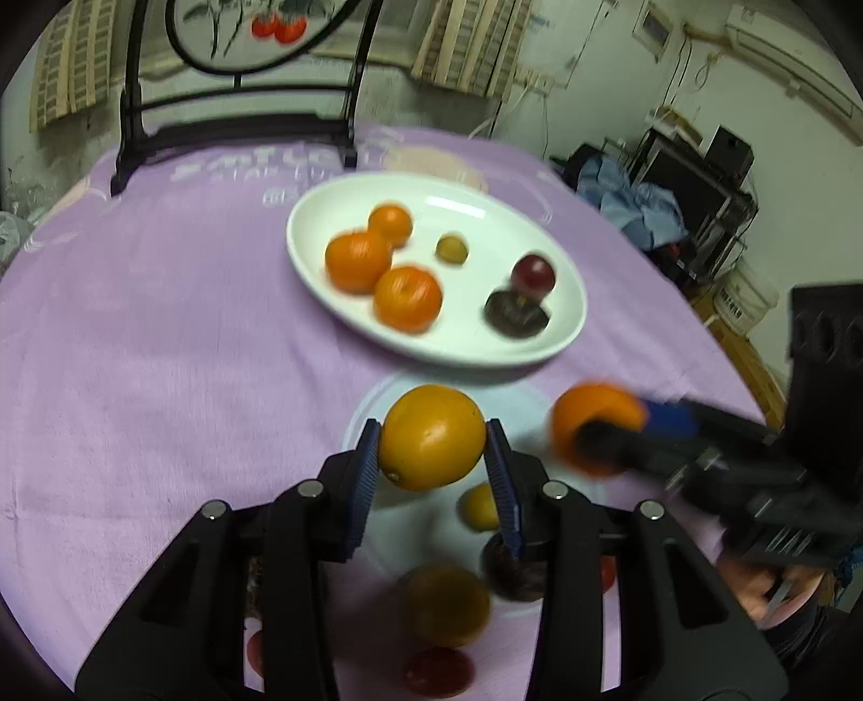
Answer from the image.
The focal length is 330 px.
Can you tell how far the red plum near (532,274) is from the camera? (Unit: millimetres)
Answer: 261
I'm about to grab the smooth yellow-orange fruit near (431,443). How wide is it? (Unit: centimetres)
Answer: 3.5
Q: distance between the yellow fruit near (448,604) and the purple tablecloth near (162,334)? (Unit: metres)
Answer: 0.219
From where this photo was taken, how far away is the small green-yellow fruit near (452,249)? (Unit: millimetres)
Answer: 270
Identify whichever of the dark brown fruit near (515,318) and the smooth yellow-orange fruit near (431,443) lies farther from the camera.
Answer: dark brown fruit
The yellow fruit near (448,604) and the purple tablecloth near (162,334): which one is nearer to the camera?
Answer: yellow fruit
